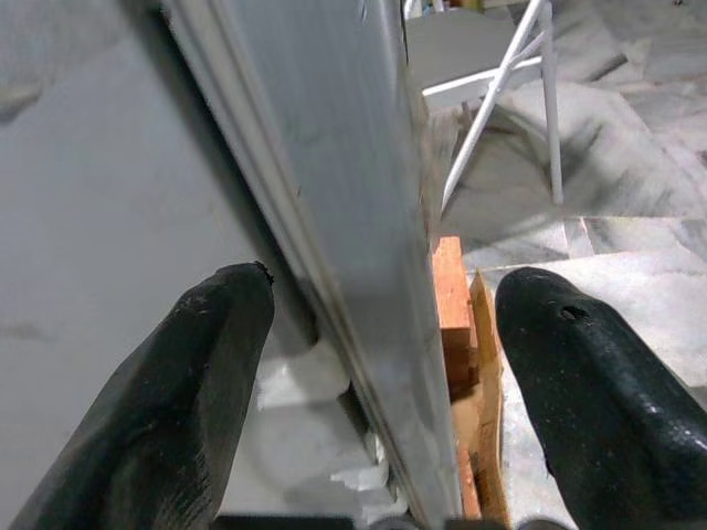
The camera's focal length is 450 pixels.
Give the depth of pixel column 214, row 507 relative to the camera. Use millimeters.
70 mm

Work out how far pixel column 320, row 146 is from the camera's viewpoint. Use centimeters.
9 cm

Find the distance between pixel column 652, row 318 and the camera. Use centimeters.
83 cm

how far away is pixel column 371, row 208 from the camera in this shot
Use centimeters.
11 cm

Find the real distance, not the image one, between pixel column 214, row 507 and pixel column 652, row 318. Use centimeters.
95 cm

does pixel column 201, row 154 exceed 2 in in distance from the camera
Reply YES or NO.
YES

